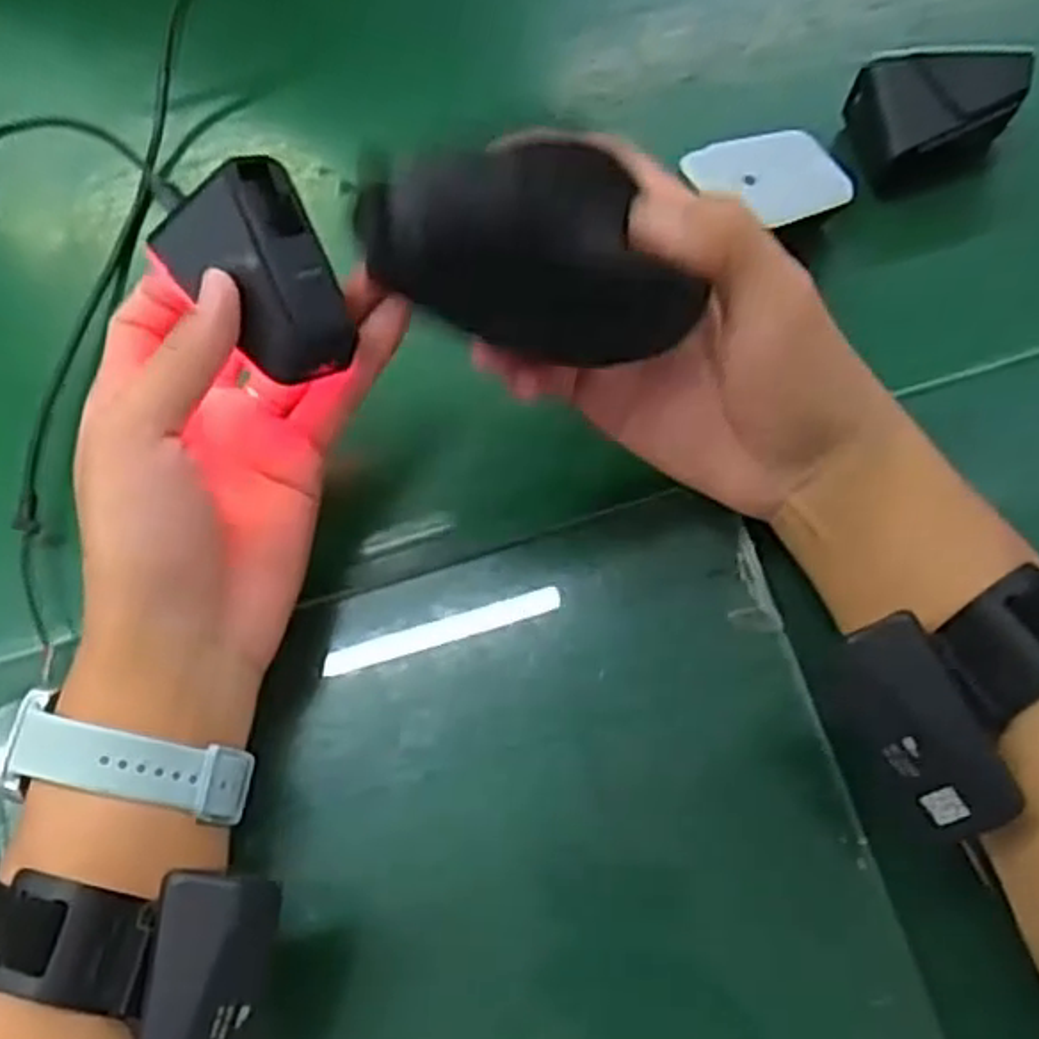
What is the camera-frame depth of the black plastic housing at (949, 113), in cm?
43.2
